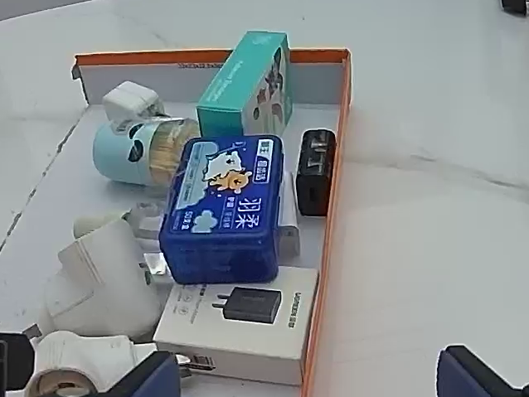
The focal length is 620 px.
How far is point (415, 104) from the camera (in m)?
0.48
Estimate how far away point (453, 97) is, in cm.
49.0
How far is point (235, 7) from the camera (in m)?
0.64
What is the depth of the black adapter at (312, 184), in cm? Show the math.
Physical size ≈ 5.7 cm
Endpoints: (308, 216), (320, 128)
Size in pixels = √((320 − 308)² + (216 − 128)²) = 89 px
Depth = focal length × physical size ÷ size in pixels = 620 × 5.7 ÷ 89 = 39.7 cm
